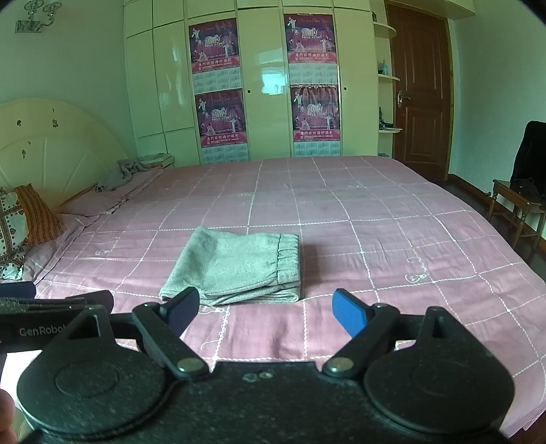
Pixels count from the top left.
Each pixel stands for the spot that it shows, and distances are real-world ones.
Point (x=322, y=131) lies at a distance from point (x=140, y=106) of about 157 cm.
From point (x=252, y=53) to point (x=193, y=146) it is 92 cm.
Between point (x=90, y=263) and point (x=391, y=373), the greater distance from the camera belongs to point (x=90, y=263).
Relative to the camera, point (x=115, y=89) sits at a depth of 151 cm.
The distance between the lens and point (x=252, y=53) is 160 cm.
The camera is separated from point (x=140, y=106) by 177 cm.
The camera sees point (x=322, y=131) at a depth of 193 cm.
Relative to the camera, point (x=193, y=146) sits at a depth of 198 cm.
